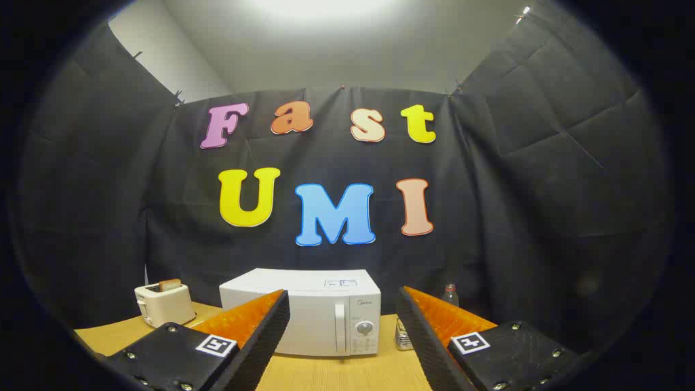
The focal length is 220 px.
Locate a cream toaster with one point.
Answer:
(165, 304)

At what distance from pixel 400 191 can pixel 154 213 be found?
50.06 inches

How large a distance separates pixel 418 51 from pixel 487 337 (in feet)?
9.011

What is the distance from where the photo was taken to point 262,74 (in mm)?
2262

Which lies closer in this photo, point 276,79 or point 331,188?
point 331,188

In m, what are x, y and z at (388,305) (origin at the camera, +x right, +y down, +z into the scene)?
(0.179, 0.547, 0.846)

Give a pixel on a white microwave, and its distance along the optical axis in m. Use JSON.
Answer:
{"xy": [318, 310], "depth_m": 0.435}

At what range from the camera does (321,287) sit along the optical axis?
0.488 meters

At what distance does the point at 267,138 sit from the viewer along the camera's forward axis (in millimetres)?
1060

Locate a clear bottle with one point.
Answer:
(450, 295)

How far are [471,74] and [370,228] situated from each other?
42.83 inches

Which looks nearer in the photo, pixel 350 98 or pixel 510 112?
pixel 510 112

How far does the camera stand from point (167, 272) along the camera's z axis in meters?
0.777

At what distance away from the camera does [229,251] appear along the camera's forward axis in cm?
88.3

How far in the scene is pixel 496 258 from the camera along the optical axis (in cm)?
67.3

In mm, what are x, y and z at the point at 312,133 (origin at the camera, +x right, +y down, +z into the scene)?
(-173, -363, 1073)

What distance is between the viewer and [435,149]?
3.529ft

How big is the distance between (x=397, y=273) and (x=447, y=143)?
781 mm

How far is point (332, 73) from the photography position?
2278 millimetres

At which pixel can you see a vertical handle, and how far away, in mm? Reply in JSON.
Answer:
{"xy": [340, 337], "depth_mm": 413}

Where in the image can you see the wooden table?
[338, 384]

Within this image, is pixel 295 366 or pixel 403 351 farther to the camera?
pixel 403 351
